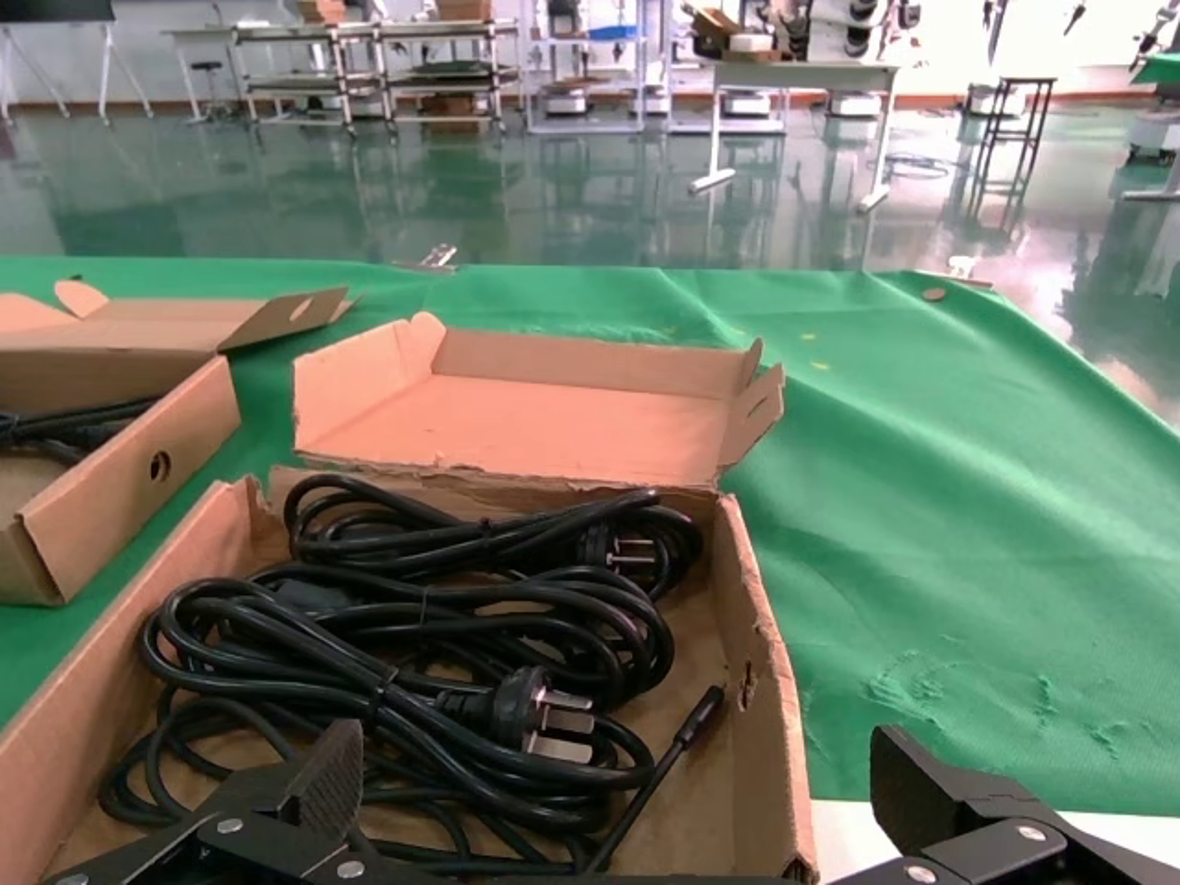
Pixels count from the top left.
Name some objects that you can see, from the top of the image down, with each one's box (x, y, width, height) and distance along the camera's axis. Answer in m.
whiteboard stand: [98, 24, 55, 101], 4.727 m
white metal shelf: [232, 24, 140, 18], 4.080 m
white metal shelf: [243, 72, 135, 22], 4.350 m
black metal stool: [981, 77, 75, 104], 3.953 m
white metal shelf: [667, 114, 120, 22], 4.079 m
open cardboard box: [0, 280, 350, 325], 0.336 m
open cardboard box: [0, 315, 817, 568], 0.447 m
black power cable: [0, 396, 159, 70], 0.455 m
black power cable: [100, 476, 621, 400], 0.297 m

